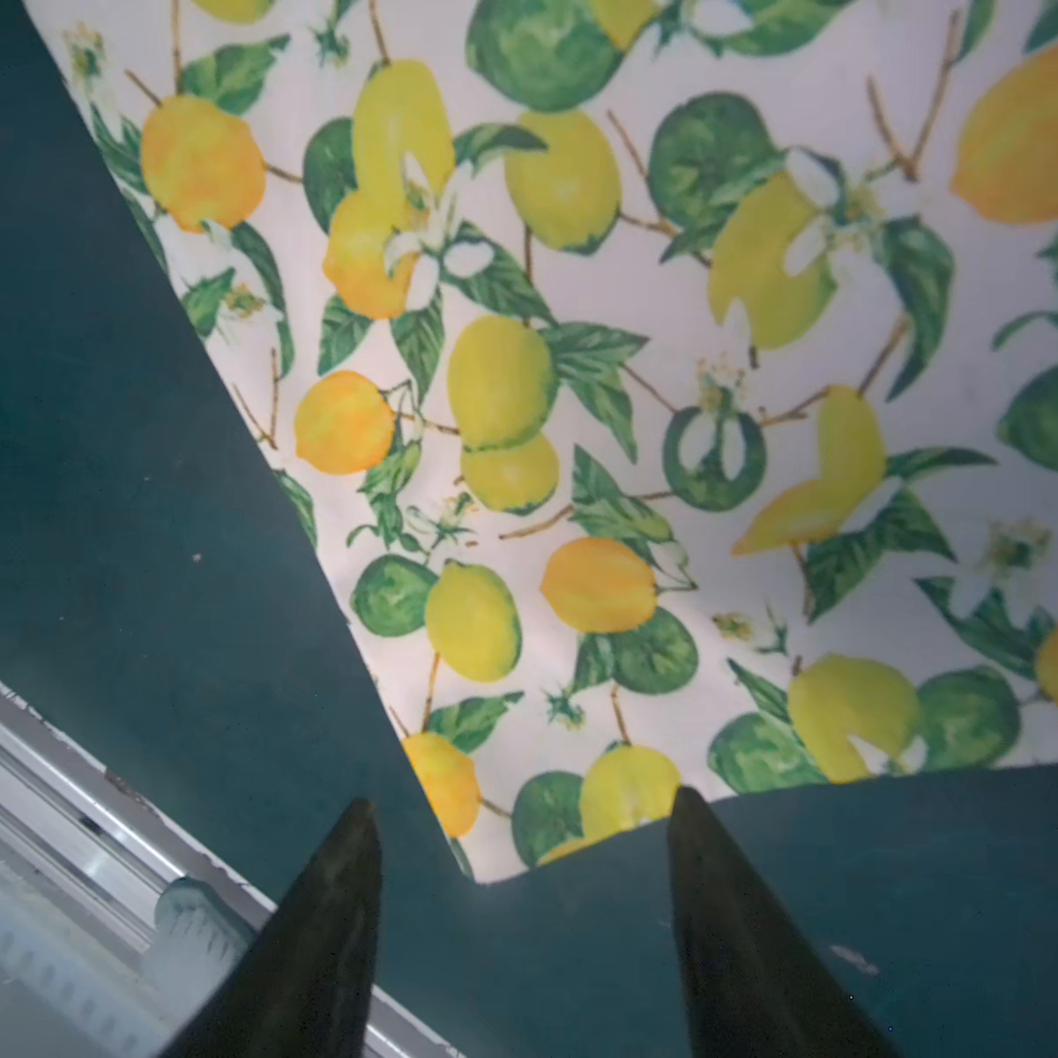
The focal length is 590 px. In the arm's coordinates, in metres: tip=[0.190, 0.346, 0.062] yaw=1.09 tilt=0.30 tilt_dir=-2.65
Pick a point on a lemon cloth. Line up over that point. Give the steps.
Lemon cloth: pixel (781, 358)
Going straight down, the gripper lands at: (560, 675)
Gap right in the picture ≈ 0.039 m
Gap up in the picture ≈ 0.070 m
Picture right, in the arm's axes = (cos(yaw), sin(yaw)) = (cos(1.09), sin(1.09)) = (0.462, 0.887)
Picture up, in the arm's axes = (-sin(yaw), cos(yaw)) = (-0.887, 0.462)
Move = gap right · picture right + gap up · picture up = 0.039 · (0.462, 0.887) + 0.070 · (-0.887, 0.462) = (-0.044, 0.067) m
New position = tip + move = (0.190, 0.346) + (-0.044, 0.067) = (0.146, 0.413) m
Distance to move = √((-0.044)² + 0.067²) = 0.080 m
Lined up to begin with (within 0.02 m)? 0.080 ≥ 0.02, so no
